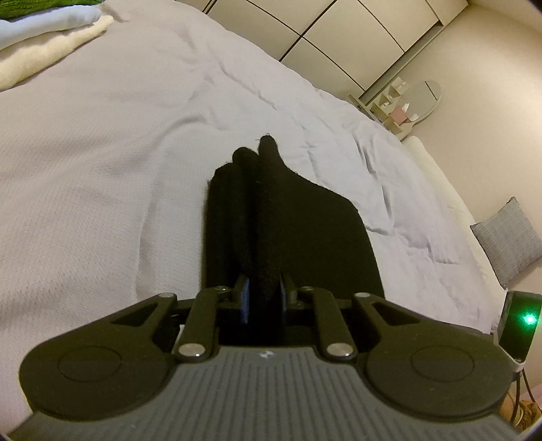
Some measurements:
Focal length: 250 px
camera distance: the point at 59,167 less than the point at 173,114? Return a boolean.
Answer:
True
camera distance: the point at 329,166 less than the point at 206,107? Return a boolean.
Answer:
False
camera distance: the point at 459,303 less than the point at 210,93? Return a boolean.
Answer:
False
